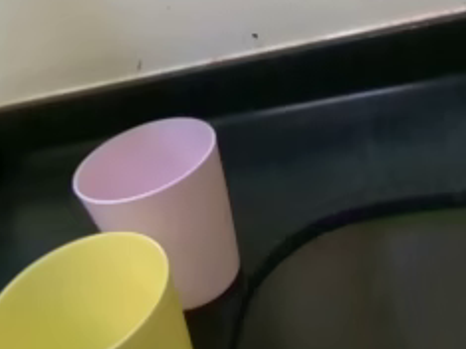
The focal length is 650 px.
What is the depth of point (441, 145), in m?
0.41
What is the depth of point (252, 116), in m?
0.52
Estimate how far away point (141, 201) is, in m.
0.30
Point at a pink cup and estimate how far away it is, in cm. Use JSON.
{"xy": [117, 183], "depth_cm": 35.1}
